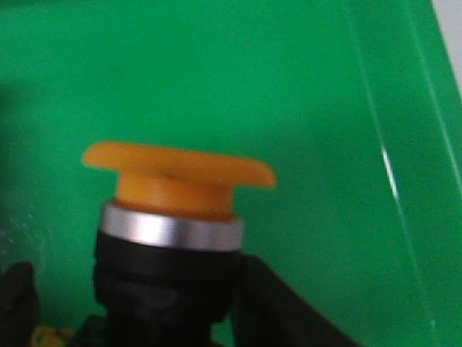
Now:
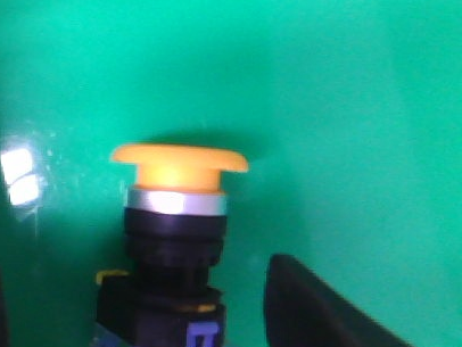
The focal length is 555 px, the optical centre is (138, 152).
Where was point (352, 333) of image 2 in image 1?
on the gripper
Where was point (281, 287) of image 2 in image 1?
on the gripper
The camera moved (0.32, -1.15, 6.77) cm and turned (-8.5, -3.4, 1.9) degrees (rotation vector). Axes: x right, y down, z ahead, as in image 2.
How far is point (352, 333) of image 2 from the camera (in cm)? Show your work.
In image 1: it moves with the camera, so can't triangulate
Estimated depth ~ 8.4 cm
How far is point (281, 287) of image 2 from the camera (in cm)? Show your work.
In image 1: it moves with the camera, so can't triangulate
Estimated depth ~ 10.5 cm
